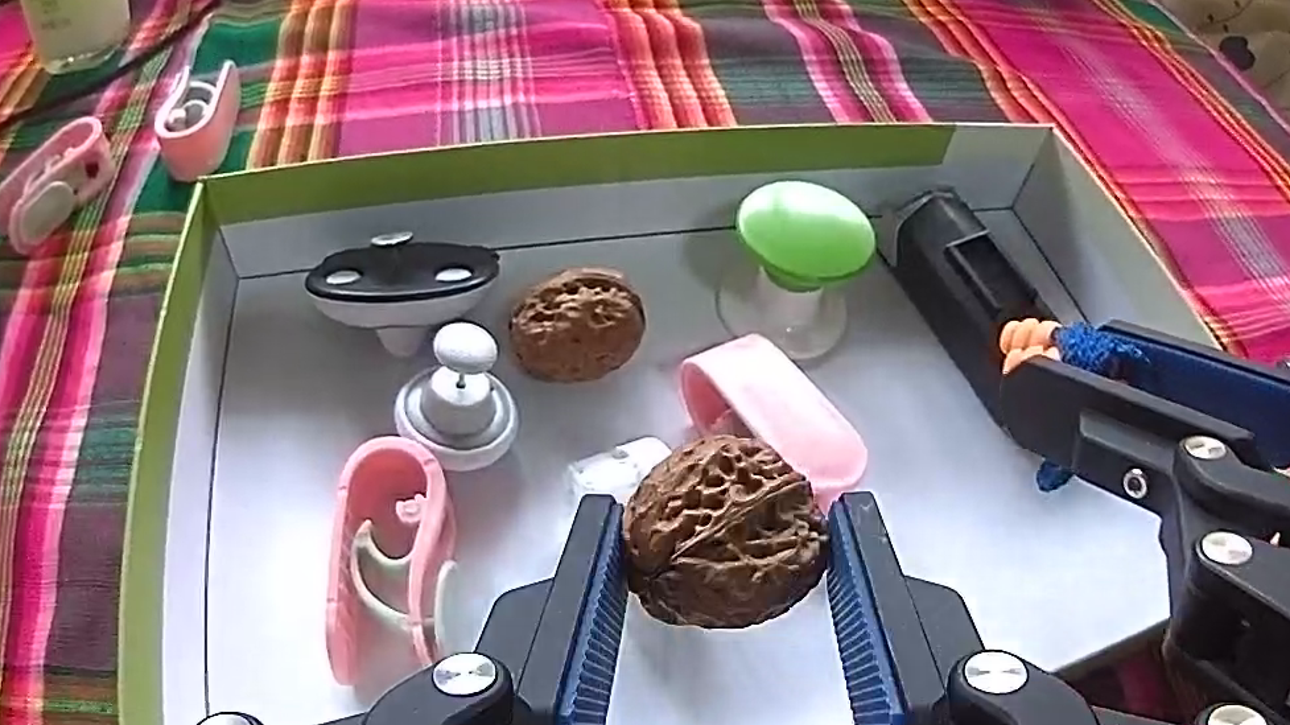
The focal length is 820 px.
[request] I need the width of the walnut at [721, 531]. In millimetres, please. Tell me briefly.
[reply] From the image, the width of the walnut at [721, 531] is estimated at 28 millimetres.
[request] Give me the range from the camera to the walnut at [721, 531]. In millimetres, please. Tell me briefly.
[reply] Relative to the camera, the walnut at [721, 531] sits at a depth of 106 millimetres.
